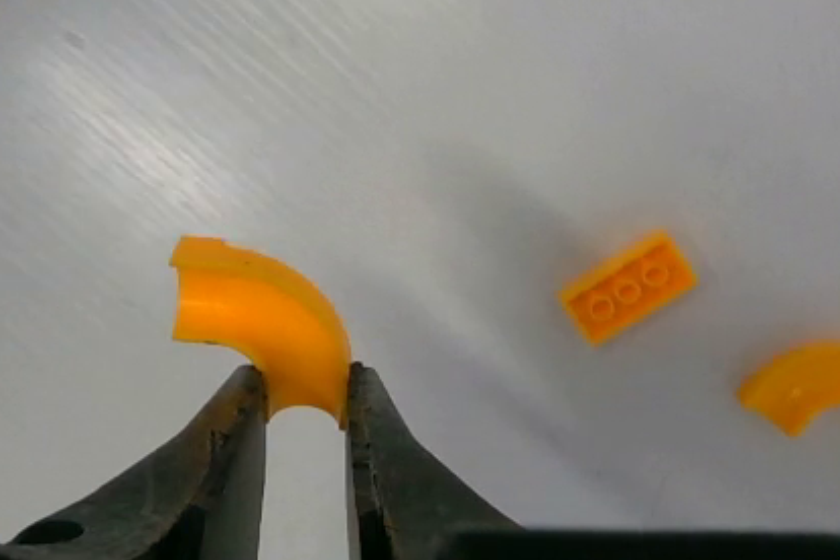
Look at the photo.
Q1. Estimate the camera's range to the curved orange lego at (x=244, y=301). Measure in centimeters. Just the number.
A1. 13.4

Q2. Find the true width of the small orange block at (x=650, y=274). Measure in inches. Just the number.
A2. 0.7

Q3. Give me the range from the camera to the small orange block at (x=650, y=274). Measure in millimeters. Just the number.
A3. 207

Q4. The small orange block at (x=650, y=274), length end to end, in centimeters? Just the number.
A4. 3.2

